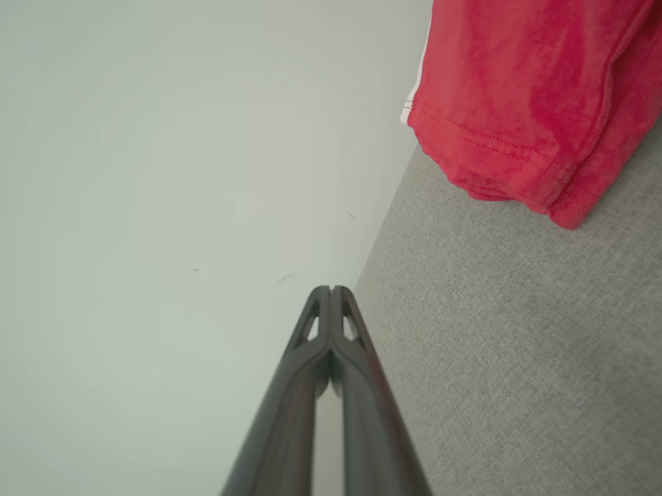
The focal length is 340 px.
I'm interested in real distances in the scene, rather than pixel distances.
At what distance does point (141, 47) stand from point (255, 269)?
0.298 m

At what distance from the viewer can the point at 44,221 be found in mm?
421

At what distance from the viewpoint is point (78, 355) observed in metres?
0.481

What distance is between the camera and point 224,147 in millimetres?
423

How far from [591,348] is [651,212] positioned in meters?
0.060

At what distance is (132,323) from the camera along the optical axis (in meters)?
0.473

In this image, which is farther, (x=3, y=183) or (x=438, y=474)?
(x=3, y=183)

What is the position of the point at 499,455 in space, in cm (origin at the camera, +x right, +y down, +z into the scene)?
(8.5, 10.5, 16.8)

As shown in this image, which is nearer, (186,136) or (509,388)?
(509,388)

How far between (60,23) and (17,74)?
7.7 cm

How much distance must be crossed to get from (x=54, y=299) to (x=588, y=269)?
578mm

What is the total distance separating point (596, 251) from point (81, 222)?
515 mm

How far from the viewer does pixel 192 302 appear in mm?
478

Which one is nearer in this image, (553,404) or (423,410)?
(553,404)

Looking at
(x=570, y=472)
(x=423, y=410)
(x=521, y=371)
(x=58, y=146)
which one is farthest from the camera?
(x=58, y=146)

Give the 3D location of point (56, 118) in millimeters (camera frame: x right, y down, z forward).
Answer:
(-319, -151, 385)

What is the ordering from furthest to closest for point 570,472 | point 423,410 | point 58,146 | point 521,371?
point 58,146, point 423,410, point 521,371, point 570,472

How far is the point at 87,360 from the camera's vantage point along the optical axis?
19.07 inches

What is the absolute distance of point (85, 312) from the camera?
0.460m

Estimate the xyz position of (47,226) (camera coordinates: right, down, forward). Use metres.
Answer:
(-0.358, -0.027, 0.422)

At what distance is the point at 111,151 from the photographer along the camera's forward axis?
402 millimetres

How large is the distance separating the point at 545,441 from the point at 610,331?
0.186ft

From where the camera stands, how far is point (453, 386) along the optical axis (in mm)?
213
